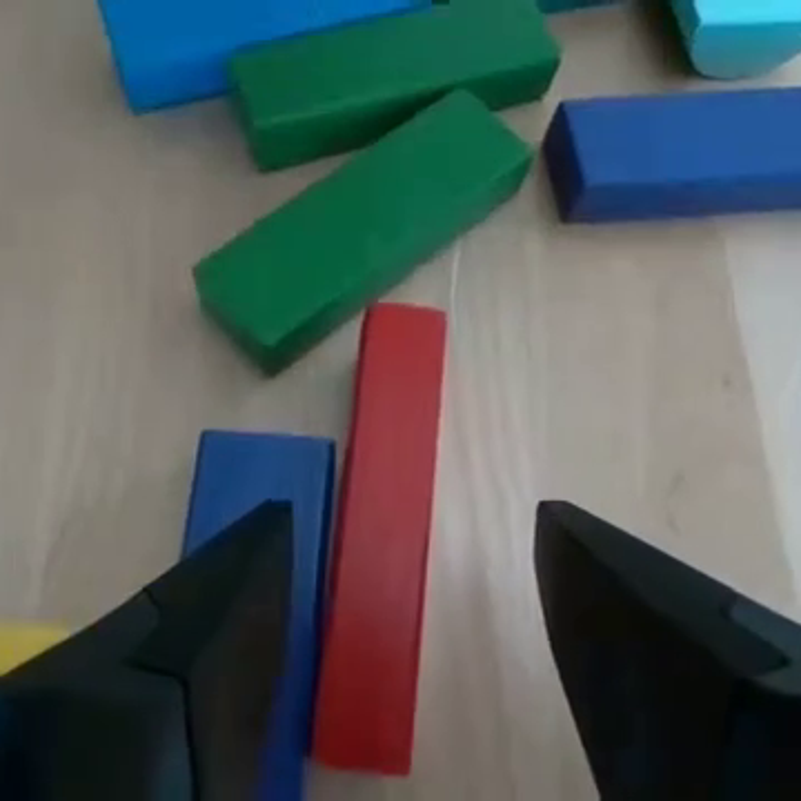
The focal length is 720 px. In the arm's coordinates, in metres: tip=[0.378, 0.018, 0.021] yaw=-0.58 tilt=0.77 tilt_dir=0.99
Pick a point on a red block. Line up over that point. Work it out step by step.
Red block: at (366, 710)
Where the gripper would land: (415, 536)
Offset right in the image ≈ -0.008 m
Offset up in the image ≈ -0.024 m
Image right, in the arm's axes = (cos(yaw), sin(yaw)) = (cos(-0.58), sin(-0.58)) = (0.836, -0.548)
Image up, in the arm's axes = (-sin(yaw), cos(yaw)) = (0.548, 0.836)
Move = offset right * image right + offset up * image up = -0.008 * (0.836, -0.548) + (-0.024) * (0.548, 0.836) = (-0.020, -0.016) m
Goal = tip + move = (0.378, 0.018) + (-0.020, -0.016) = (0.358, 0.002) m
Distance to move = sqrt((-0.020)^2 + (-0.016)^2) = 0.026 m
Lined up before moving (within 0.02 m)? 0.026 >= 0.02, so no
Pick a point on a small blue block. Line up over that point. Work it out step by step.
Small blue block: at (706, 154)
Where the gripper would land: (415, 536)
Offset right in the image ≈ 0.067 m
Offset up in the image ≈ 0.087 m
Image right, in the arm's axes = (cos(yaw), sin(yaw)) = (cos(-0.58), sin(-0.58)) = (0.836, -0.548)
Image up, in the arm's axes = (-sin(yaw), cos(yaw)) = (0.548, 0.836)
Move = offset right * image right + offset up * image up = 0.067 * (0.836, -0.548) + 0.087 * (0.548, 0.836) = (0.104, 0.036) m
Goal = tip + move = (0.378, 0.018) + (0.104, 0.036) = (0.482, 0.054) m
Distance to move = sqrt(0.104^2 + 0.036^2) = 0.110 m
Lined up before moving (within 0.02 m)? 0.110 >= 0.02, so no
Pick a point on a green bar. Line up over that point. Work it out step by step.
Green bar: at (339, 243)
Where the gripper would land: (415, 536)
Offset right in the image ≈ -0.012 m
Offset up in the image ≈ 0.063 m
Image right, in the arm's axes = (cos(yaw), sin(yaw)) = (cos(-0.58), sin(-0.58)) = (0.836, -0.548)
Image up, in the arm's axes = (-sin(yaw), cos(yaw)) = (0.548, 0.836)
Move = offset right * image right + offset up * image up = -0.012 * (0.836, -0.548) + 0.063 * (0.548, 0.836) = (0.024, 0.059) m
Goal = tip + move = (0.378, 0.018) + (0.024, 0.059) = (0.402, 0.077) m
Distance to move = sqrt(0.024^2 + 0.059^2) = 0.064 m
Lined up before moving (within 0.02 m)? 0.064 >= 0.02, so no
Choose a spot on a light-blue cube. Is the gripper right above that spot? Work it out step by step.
Light-blue cube: at (746, 34)
Where the gripper would land: (415, 536)
Offset right in the image ≈ 0.083 m
Offset up in the image ≈ 0.121 m
Image right, in the arm's axes = (cos(yaw), sin(yaw)) = (cos(-0.58), sin(-0.58)) = (0.836, -0.548)
Image up, in the arm's axes = (-sin(yaw), cos(yaw)) = (0.548, 0.836)
Move = offset right * image right + offset up * image up = 0.083 * (0.836, -0.548) + 0.121 * (0.548, 0.836) = (0.136, 0.056) m
Goal = tip + move = (0.378, 0.018) + (0.136, 0.056) = (0.514, 0.074) m
Distance to move = sqrt(0.136^2 + 0.056^2) = 0.147 m
Lined up (within 0.02 m)? 0.147 >= 0.02, so no
